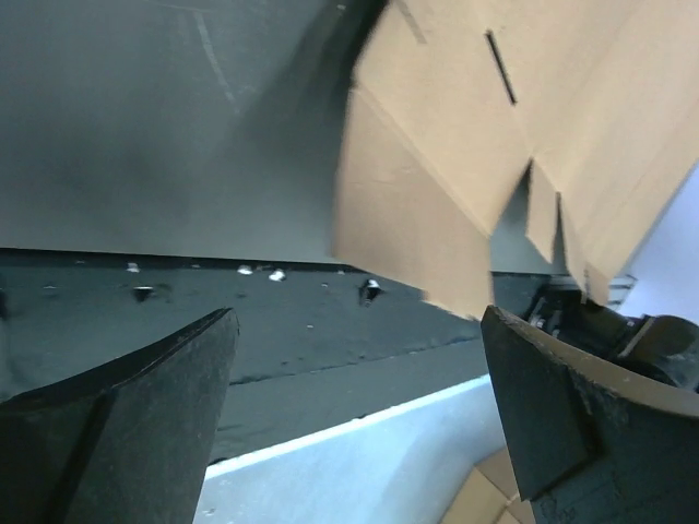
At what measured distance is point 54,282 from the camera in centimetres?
13.3

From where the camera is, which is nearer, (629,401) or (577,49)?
(629,401)

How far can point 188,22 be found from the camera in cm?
12.3

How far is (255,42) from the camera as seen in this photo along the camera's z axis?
0.137 m

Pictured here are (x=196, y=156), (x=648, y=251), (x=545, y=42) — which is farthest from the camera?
(x=648, y=251)

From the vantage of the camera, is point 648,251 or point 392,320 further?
point 648,251

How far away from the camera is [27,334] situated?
135 mm

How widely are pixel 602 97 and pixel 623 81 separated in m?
0.027

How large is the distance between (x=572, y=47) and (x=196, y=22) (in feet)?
0.729

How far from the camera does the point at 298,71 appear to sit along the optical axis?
0.151m

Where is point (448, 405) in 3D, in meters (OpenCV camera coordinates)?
(0.090, 0.138, 0.410)

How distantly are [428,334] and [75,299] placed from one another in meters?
0.228

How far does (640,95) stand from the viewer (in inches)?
13.70

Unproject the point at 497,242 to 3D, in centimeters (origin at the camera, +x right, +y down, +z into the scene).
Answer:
(10.5, -1.5, 31.3)

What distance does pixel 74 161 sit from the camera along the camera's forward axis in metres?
0.122

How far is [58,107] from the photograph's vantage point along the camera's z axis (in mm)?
113

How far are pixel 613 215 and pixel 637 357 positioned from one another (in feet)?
0.506
